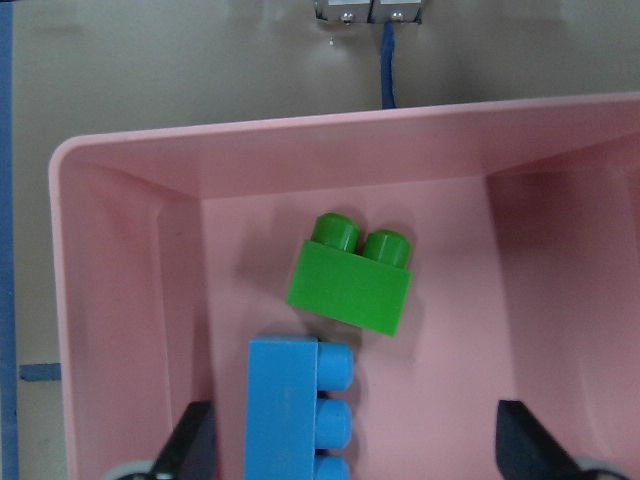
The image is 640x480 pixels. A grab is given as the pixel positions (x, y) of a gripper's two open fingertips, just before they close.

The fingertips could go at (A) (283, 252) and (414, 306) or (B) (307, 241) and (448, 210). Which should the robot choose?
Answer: A

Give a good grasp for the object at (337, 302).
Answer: [[276, 293], [416, 250]]

